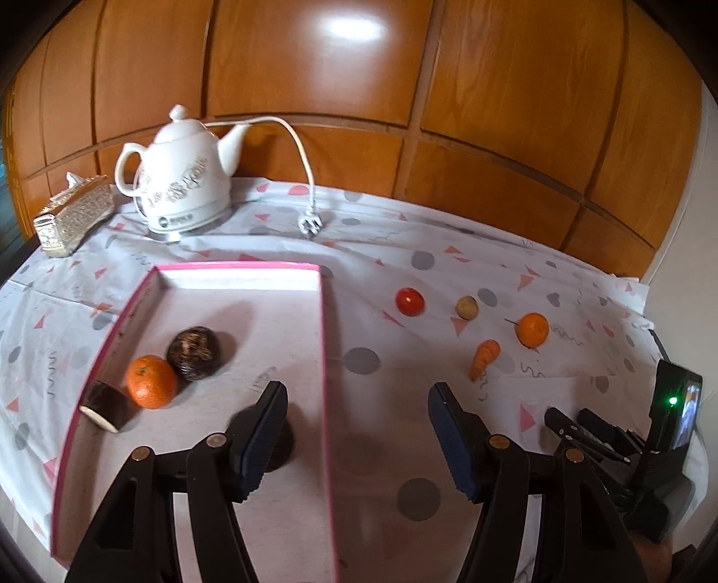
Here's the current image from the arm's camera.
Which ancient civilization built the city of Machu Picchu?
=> The Inca civilization built Machu Picchu.
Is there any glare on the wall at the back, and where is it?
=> Yes, near the top centre
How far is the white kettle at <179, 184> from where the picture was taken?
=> 11.1 inches
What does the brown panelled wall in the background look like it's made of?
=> Varnished wood
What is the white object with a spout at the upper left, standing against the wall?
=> Kettle
